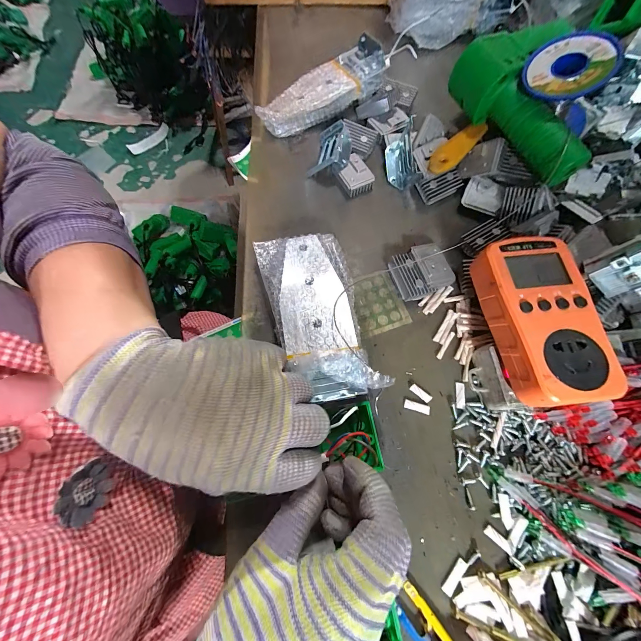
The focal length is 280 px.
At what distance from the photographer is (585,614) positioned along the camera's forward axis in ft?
0.64

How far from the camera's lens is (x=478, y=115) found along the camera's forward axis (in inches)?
11.06

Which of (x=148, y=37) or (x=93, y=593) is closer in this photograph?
(x=93, y=593)

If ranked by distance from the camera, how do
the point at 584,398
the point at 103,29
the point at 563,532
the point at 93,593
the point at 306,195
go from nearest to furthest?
the point at 93,593
the point at 584,398
the point at 563,532
the point at 306,195
the point at 103,29

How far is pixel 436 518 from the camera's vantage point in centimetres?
21.9

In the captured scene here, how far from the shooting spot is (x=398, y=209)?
30.9 centimetres

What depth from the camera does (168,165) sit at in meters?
1.25

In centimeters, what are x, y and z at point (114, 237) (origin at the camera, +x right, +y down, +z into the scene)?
(-15.6, -6.3, 21.0)

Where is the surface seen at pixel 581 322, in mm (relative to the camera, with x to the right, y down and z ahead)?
(185, 1, 198)

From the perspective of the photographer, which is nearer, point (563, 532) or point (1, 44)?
point (563, 532)

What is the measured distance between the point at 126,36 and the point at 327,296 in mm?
1689

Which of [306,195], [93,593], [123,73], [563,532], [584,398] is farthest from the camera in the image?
[123,73]

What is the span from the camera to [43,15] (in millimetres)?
1279

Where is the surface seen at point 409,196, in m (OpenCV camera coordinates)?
(0.100, -0.140, 0.313)

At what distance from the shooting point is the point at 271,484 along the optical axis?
0.481 feet

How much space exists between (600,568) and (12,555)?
1.110 feet

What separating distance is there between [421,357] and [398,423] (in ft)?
0.21

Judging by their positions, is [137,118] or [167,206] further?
[137,118]

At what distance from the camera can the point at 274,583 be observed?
13.9 cm

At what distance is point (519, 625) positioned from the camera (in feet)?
0.64

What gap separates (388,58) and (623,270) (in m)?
0.35

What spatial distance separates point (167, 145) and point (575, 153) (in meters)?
1.54

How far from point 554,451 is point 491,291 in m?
0.14
